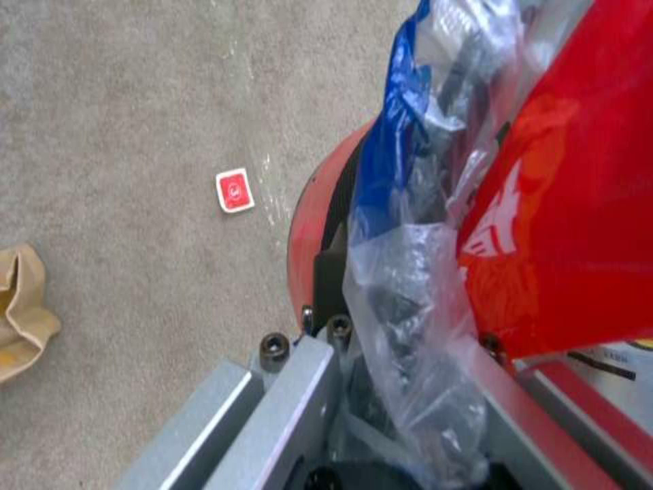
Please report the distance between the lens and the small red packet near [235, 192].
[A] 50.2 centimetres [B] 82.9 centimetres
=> [A] 50.2 centimetres
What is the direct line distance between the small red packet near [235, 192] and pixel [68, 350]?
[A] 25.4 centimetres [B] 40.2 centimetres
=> [A] 25.4 centimetres
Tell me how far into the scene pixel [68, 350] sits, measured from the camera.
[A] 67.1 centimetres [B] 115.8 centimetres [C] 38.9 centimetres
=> [C] 38.9 centimetres
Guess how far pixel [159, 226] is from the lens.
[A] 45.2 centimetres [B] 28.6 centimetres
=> [A] 45.2 centimetres
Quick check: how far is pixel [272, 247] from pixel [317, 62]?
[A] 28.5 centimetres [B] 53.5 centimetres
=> [A] 28.5 centimetres
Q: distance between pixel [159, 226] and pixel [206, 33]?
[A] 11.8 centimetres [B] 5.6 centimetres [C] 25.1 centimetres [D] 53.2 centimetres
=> [C] 25.1 centimetres
